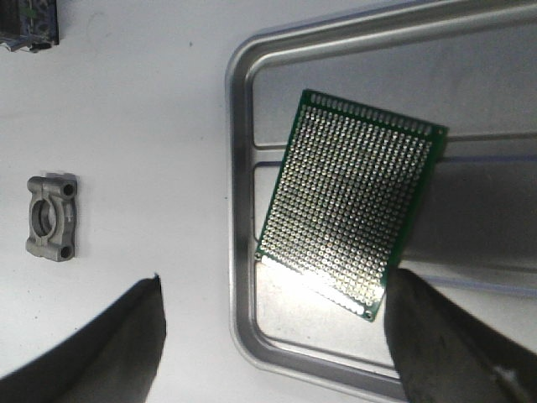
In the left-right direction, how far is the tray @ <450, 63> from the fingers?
For the tray @ <450, 63>: 0.064 m to the right.

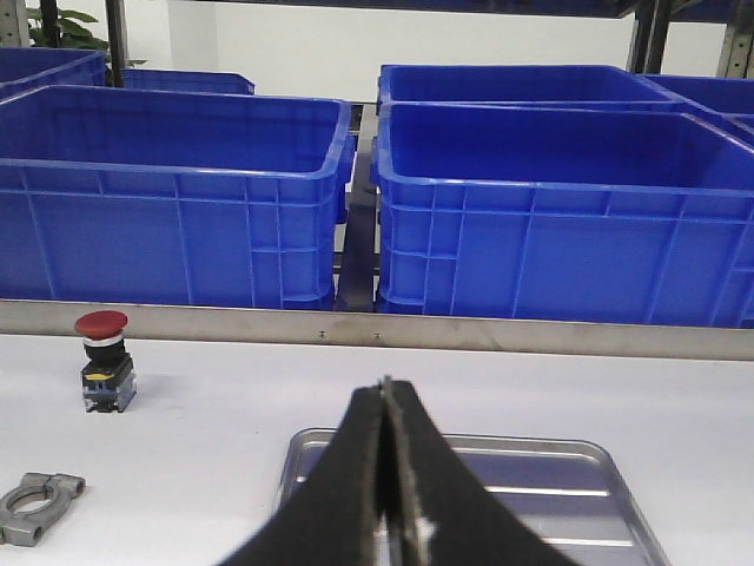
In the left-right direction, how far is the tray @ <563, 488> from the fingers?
For the tray @ <563, 488>: 0.129 m to the right.

